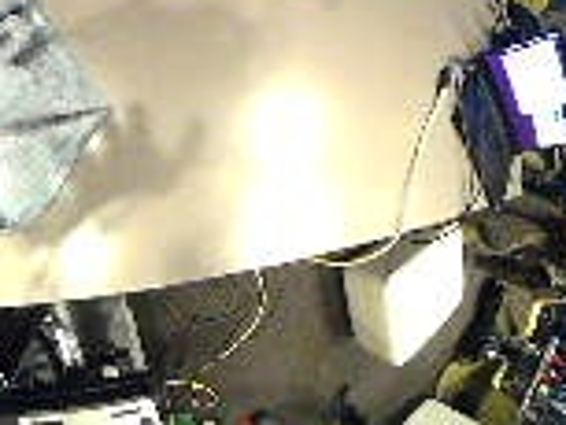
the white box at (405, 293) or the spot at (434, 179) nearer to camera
The spot at (434, 179)
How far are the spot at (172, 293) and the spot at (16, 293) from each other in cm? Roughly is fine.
78 cm
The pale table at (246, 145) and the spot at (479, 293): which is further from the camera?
The spot at (479, 293)
